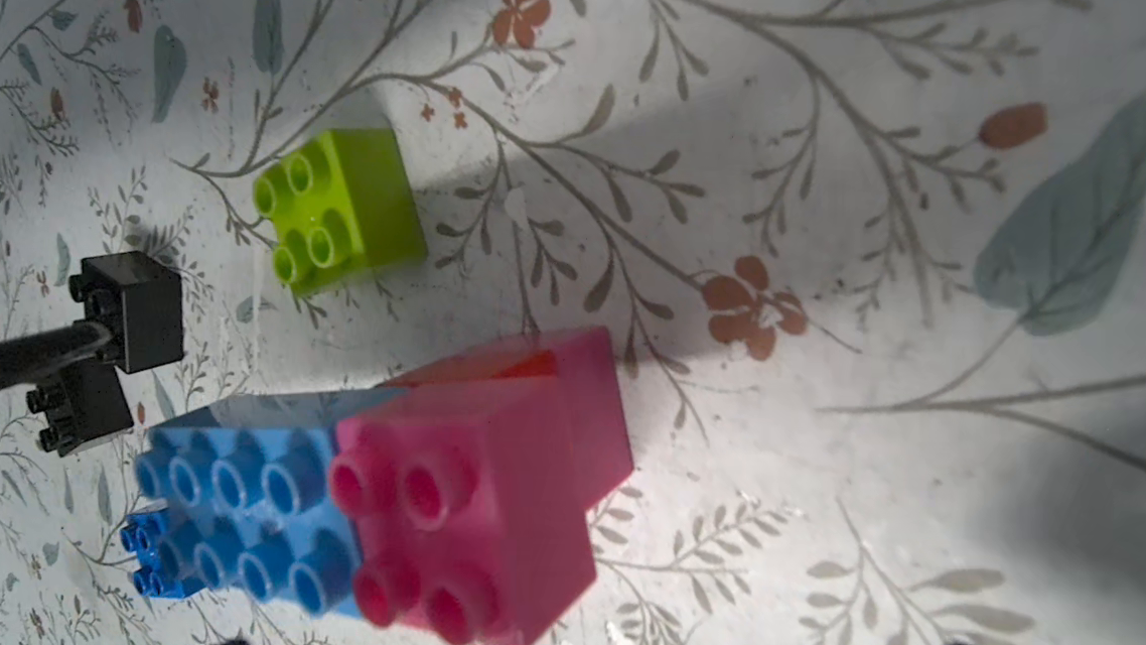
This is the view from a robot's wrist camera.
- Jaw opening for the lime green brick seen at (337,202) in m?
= 0.035
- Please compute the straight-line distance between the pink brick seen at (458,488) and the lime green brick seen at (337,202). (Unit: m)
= 0.090
